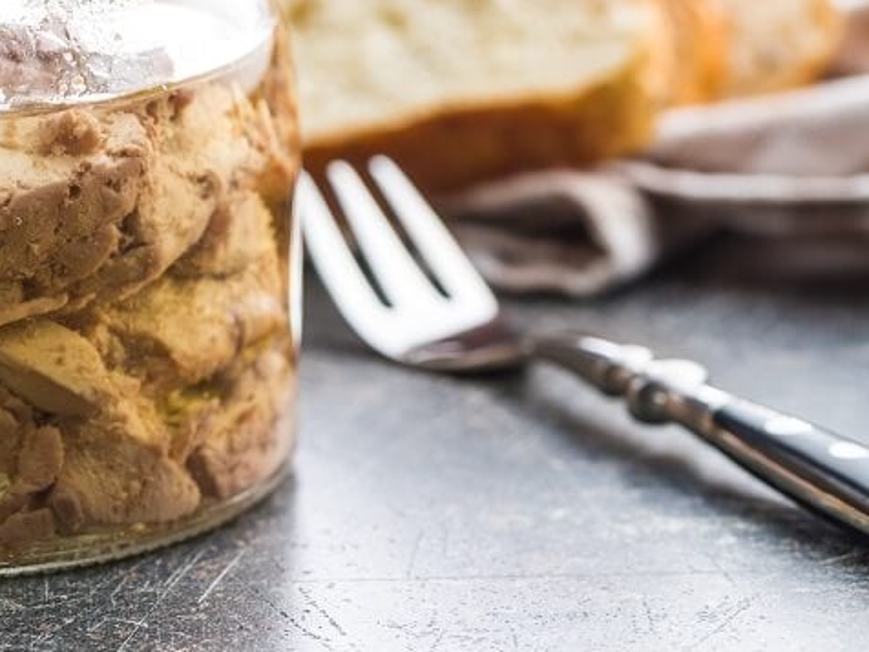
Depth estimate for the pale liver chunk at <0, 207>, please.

The distance from the camera to the pale liver chunk at <0, 207> is 35.7 cm.

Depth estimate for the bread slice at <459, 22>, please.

The distance from the camera to the bread slice at <459, 22> is 50.1 cm.

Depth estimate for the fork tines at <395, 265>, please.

The distance from the camera to the fork tines at <395, 265> is 45.0 cm.

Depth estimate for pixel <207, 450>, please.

The distance from the camera to pixel <207, 450> is 38.0 cm.

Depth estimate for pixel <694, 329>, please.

The distance from the camera to pixel <694, 329> is 45.3 cm.

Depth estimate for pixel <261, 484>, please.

The distance from the camera to pixel <261, 484> is 39.2 cm.

